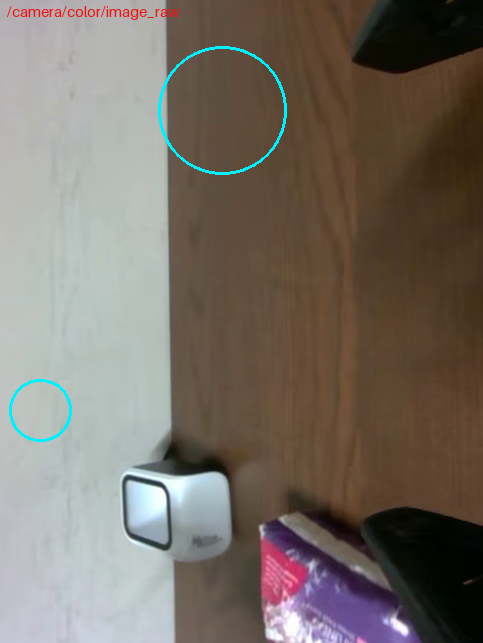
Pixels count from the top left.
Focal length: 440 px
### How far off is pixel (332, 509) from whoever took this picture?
13.9 inches

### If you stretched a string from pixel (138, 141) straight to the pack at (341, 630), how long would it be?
22.5 inches

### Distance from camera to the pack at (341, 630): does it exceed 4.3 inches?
yes

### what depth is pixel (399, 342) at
11.3 inches

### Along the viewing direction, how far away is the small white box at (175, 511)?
18.1 inches

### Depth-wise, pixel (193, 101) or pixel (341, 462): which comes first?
pixel (341, 462)

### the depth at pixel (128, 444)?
23.3 inches

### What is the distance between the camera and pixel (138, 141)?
23.0 inches

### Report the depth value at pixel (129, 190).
22.8 inches

